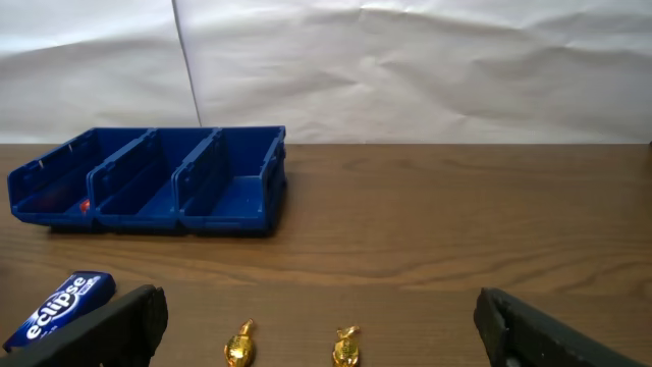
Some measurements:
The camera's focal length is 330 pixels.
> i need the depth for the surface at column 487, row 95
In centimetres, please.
54.5 centimetres
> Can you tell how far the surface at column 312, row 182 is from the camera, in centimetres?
49.8 centimetres
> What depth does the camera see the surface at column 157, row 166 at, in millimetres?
481 millimetres
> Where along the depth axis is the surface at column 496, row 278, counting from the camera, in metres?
0.328 metres
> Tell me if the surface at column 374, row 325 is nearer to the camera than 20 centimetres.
Nope
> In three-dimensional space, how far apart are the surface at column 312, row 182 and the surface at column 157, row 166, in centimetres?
22.5 centimetres
